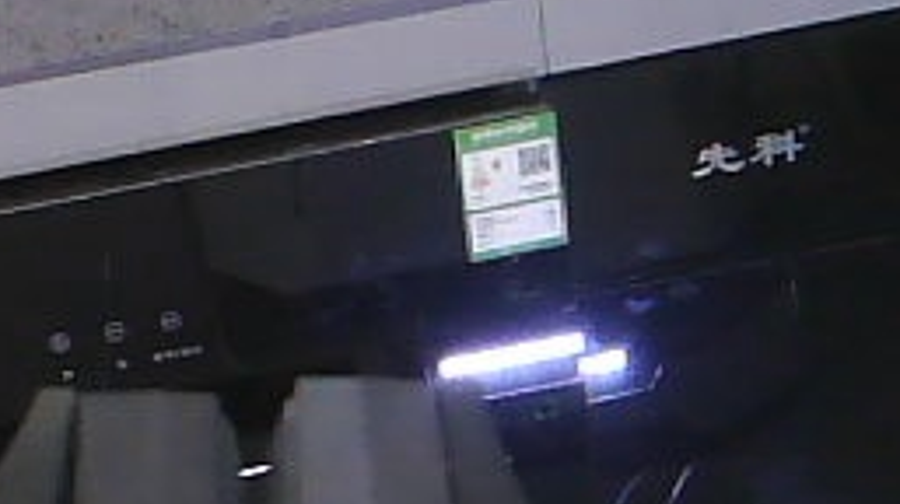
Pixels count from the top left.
Input: Hey, how wide's the green sticker? Answer in a sentence.
Output: Measured across, the green sticker comes to 1.8 inches.
